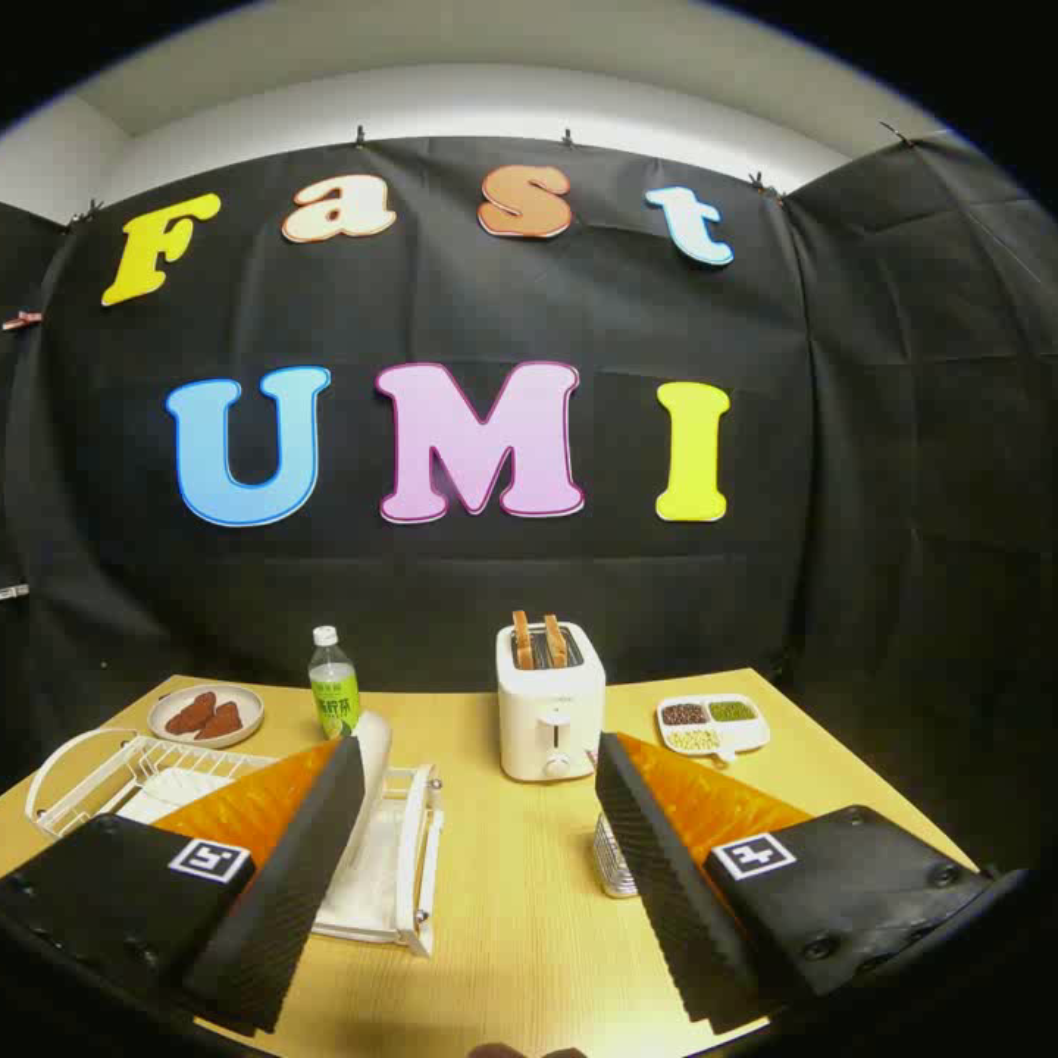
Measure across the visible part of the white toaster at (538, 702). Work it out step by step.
Actual size ≈ 11.3 cm
Opposite edges: (500, 704), (603, 699)
Size in pixels = √((603 - 500)² + (704 - 699)²) = 103 px
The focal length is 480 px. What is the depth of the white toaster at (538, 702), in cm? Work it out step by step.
Depth = focal length × actual size / size in pixels = 480 × 11.3 / 103 = 52.7 cm
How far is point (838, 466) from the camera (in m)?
0.82
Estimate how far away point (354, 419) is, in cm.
76.5
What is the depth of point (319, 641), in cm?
55.8
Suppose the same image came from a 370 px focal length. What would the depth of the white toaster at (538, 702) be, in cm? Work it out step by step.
Depth = focal length × actual size / size in pixels = 370 × 11.3 / 103 = 40.6 cm
